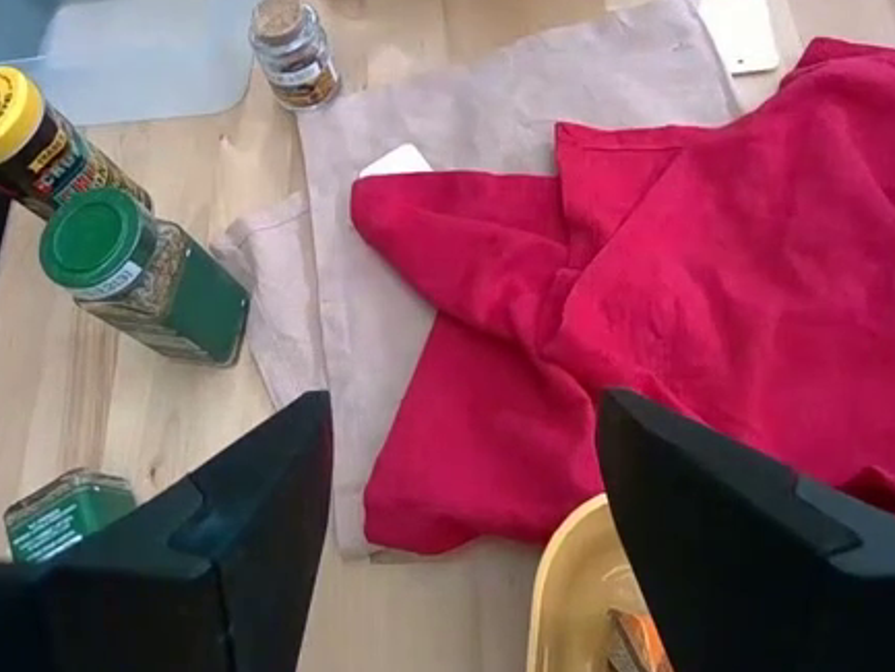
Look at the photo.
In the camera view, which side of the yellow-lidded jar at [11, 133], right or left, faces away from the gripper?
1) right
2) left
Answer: 2
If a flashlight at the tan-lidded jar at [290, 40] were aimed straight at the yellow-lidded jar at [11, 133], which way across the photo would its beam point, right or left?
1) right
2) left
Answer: 2
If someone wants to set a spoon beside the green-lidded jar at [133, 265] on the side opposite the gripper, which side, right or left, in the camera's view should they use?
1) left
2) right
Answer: 1
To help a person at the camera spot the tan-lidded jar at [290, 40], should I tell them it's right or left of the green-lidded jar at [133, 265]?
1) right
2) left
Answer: 1
